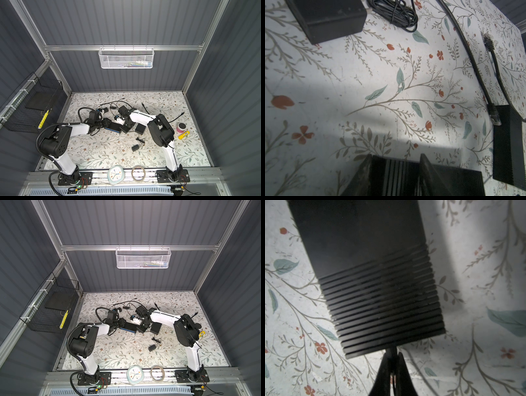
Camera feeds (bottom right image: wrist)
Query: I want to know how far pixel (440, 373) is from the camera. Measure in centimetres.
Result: 10.5 cm
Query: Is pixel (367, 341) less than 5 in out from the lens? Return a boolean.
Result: True
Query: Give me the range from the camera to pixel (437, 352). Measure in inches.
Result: 4.0 in
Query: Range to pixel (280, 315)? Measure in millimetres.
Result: 124 mm
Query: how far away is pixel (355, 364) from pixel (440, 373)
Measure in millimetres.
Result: 88 mm
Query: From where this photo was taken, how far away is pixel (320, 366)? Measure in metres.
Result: 0.132 m
